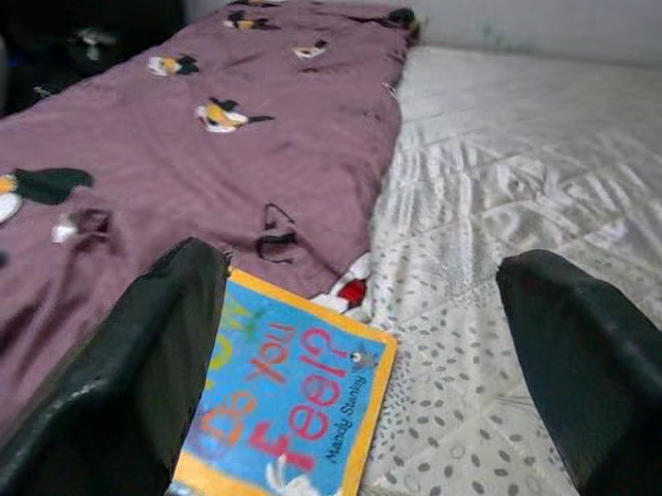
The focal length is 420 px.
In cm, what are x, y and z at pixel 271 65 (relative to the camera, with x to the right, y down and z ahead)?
(-13.6, -39.9, 93.2)

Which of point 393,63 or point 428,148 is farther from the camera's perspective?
point 393,63

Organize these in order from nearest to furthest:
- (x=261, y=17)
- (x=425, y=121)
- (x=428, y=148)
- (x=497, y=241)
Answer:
(x=497, y=241) < (x=428, y=148) < (x=425, y=121) < (x=261, y=17)

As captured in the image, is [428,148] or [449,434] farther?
[428,148]

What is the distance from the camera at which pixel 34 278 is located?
300mm

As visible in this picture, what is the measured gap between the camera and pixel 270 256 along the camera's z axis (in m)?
0.413

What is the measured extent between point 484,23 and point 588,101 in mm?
485

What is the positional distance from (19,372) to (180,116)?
519 mm

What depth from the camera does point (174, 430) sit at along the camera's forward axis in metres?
0.072

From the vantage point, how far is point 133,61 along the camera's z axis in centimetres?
93.7

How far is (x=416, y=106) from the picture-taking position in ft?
2.766

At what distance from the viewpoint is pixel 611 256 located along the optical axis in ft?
1.570

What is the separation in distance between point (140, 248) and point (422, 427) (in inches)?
10.10

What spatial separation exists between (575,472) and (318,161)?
1.666ft

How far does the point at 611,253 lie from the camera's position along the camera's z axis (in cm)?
48.4

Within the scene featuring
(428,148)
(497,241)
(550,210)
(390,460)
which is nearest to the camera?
(390,460)

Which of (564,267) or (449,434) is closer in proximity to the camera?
(564,267)

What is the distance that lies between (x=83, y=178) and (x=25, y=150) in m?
0.132

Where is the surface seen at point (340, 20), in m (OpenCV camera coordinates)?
(0.024, -0.646, 1.203)

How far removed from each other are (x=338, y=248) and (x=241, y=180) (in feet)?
0.586

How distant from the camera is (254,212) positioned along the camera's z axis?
1.493 feet

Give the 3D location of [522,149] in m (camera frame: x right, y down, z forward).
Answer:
(0.321, -0.161, 0.707)

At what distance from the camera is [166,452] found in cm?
7.0
